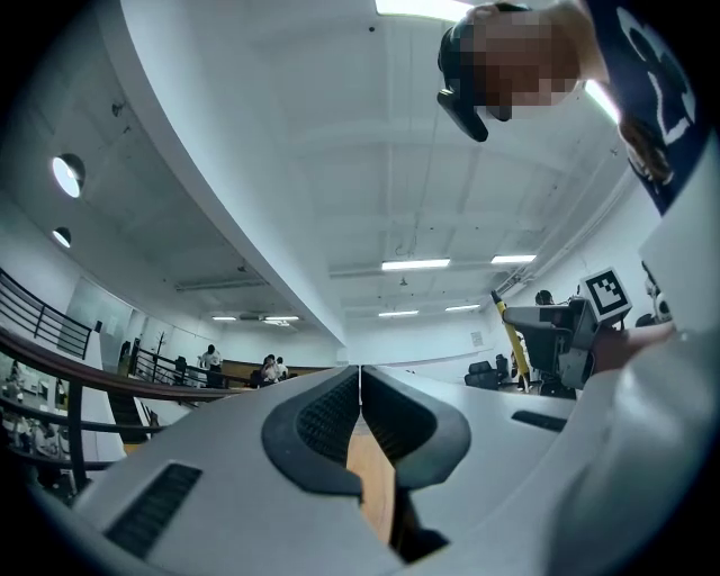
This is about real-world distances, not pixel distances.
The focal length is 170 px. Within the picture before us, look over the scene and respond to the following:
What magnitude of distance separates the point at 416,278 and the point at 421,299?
4.696 feet

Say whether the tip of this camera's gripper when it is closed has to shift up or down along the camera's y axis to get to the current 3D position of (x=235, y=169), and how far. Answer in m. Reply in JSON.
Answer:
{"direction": "up", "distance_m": 1.046}

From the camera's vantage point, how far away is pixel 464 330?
20.054 ft

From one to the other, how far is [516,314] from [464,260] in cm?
486.2

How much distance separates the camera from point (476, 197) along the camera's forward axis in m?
2.668

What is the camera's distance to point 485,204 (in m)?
2.775

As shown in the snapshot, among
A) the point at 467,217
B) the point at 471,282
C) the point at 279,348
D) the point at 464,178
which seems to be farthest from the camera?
the point at 279,348

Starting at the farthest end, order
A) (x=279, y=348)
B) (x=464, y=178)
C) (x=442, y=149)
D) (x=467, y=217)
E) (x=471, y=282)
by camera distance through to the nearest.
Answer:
(x=279, y=348)
(x=471, y=282)
(x=467, y=217)
(x=464, y=178)
(x=442, y=149)

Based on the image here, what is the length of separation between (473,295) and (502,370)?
3159 millimetres

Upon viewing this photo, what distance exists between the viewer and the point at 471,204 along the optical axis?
280.8cm

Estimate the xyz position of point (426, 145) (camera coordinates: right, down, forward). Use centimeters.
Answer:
(97.1, -206.7, 197.7)

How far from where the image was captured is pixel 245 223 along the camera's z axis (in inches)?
49.84

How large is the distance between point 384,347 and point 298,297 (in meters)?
4.690

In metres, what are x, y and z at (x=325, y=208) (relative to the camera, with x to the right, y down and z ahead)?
(-0.629, -1.407, 2.878)

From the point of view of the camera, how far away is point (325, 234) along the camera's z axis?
3.395 meters

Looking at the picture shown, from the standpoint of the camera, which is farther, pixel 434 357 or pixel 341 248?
pixel 434 357

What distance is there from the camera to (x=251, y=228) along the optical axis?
1.345 metres

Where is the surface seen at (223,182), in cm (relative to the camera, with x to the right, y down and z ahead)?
(-103.7, -78.6, 95.8)

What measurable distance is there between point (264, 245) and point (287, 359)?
5947 mm

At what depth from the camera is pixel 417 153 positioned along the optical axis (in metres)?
2.091

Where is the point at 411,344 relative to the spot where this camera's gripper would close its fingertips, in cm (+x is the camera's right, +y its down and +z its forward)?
(189.7, 214.9, 596.5)

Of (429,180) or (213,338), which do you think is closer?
(429,180)

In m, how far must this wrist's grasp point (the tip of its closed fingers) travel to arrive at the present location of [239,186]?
1.729

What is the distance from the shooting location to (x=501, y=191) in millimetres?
2502

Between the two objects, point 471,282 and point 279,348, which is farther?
point 279,348

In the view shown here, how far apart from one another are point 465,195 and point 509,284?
12.067 ft

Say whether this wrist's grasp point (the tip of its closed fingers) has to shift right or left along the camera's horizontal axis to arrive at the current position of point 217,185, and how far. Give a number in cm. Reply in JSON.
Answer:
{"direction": "left", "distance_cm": 104.3}
